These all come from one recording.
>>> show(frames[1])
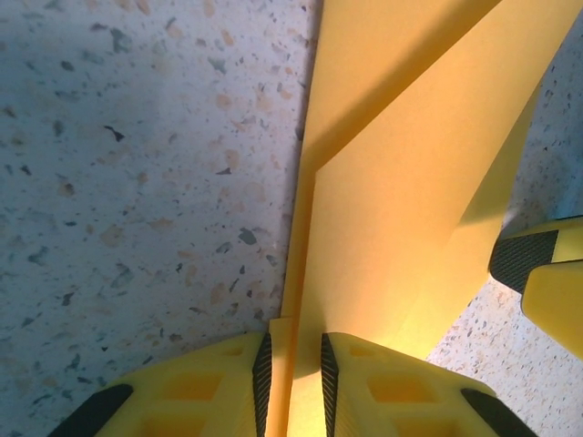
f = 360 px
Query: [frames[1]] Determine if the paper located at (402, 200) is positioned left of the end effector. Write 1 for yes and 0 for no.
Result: 0
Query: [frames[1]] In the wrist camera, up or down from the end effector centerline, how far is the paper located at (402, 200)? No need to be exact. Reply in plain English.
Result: In the gripper's frame, the paper located at (402, 200) sits relative to its pointing line, up or down, at 32 mm up.
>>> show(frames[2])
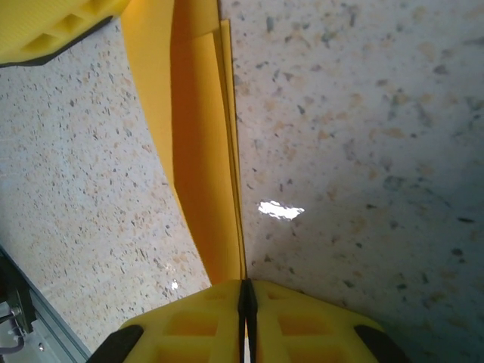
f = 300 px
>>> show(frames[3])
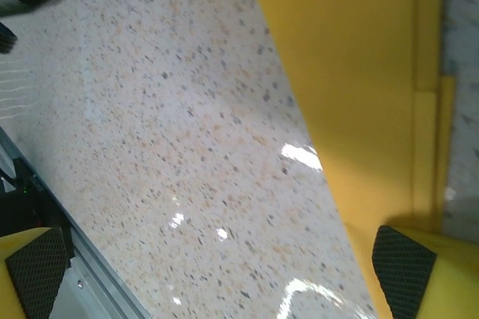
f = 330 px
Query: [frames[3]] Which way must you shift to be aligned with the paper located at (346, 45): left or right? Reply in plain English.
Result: The side of the gripper that the paper located at (346, 45) is on is the right.
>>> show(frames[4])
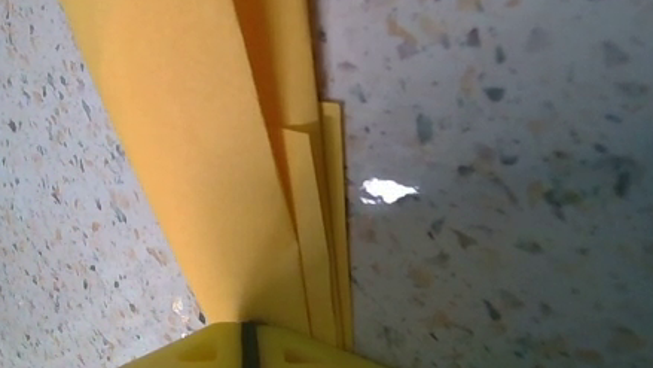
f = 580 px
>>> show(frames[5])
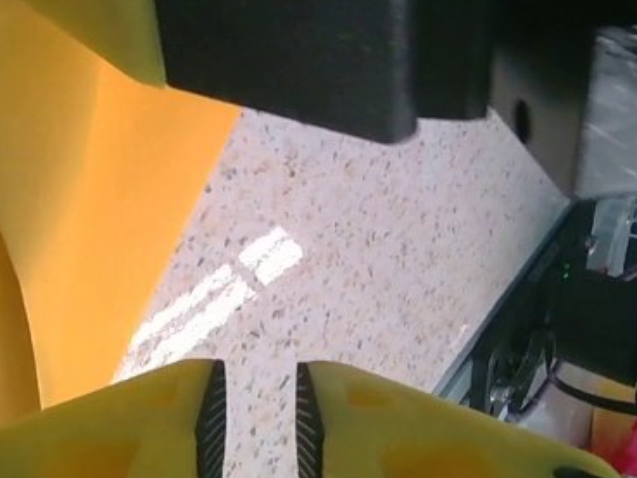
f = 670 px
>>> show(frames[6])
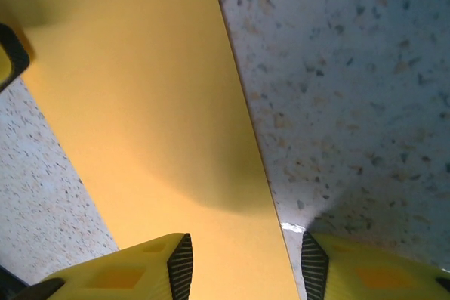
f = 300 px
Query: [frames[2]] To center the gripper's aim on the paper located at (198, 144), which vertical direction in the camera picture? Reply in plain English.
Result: The gripper, to aim squarely at the paper located at (198, 144), must move in the image up.
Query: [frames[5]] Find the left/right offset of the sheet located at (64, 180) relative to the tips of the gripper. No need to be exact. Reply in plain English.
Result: The left/right displacement of the sheet located at (64, 180) relative to the tool tip is 38 mm left.
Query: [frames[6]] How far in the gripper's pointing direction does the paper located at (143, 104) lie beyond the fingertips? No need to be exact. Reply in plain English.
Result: Ignoring sideways offset, the paper located at (143, 104) is ahead of the fingertips along the gripper's pointing direction by 28 mm.
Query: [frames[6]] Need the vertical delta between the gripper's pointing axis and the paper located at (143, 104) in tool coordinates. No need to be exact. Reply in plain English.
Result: Looking through the wrist camera, the vertical separation between the gripper's forward line and the paper located at (143, 104) is 37 mm up.
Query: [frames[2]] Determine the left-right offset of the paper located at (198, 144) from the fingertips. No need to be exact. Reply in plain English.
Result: The lateral offset of the paper located at (198, 144) from the gripper fingertips is 15 mm left.
